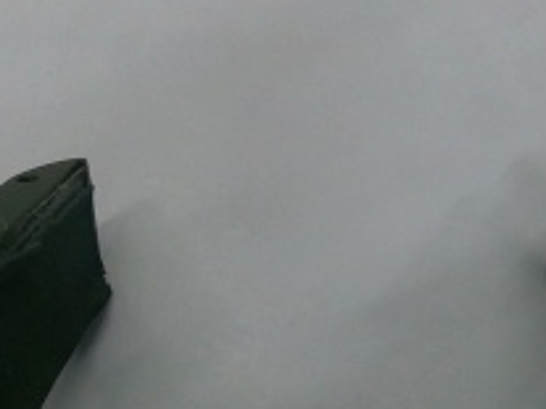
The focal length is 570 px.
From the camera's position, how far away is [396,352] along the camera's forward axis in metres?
0.094

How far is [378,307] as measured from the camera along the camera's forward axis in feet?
0.319

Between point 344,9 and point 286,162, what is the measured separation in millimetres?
40

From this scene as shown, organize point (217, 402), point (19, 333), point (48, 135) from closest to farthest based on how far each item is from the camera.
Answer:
1. point (19, 333)
2. point (217, 402)
3. point (48, 135)

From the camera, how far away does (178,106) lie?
0.114 m

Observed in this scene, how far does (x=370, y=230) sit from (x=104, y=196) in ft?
0.162

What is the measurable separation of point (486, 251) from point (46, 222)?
73 mm

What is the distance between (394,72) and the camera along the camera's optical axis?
117mm

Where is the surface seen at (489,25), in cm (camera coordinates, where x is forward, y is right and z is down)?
(12.2, 4.7, -3.9)

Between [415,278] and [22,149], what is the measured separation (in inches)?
3.06

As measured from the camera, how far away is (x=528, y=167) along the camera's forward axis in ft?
0.354

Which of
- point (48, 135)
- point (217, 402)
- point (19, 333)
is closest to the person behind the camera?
point (19, 333)

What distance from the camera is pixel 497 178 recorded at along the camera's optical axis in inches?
4.22

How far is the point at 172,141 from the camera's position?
0.364 ft

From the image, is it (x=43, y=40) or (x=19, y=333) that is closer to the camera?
(x=19, y=333)

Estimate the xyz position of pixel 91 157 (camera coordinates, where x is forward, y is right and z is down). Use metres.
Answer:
(0.110, -0.035, -0.009)

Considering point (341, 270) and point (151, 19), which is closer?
point (341, 270)

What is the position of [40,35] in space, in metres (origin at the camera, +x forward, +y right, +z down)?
(0.122, -0.049, -0.036)

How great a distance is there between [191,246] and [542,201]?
0.065 metres

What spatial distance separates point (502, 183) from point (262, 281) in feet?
0.161

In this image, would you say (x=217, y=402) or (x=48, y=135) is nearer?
(x=217, y=402)

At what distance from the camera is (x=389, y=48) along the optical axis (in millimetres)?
120

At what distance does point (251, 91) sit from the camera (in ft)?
0.379
